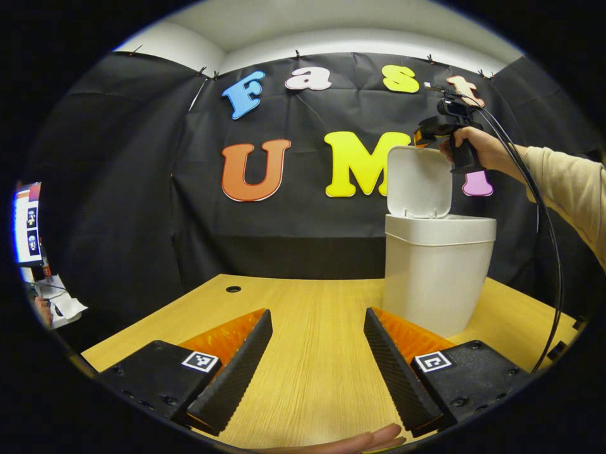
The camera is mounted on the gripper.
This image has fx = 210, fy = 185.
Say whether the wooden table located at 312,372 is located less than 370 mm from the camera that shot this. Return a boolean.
True
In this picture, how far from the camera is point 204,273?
Around 765 mm.
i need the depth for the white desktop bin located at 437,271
Around 248 mm.
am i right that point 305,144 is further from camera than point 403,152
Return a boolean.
True
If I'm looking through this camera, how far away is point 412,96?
Around 616 mm.
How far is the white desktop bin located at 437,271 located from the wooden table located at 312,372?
Around 272 mm.
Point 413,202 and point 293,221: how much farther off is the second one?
Around 303 mm.
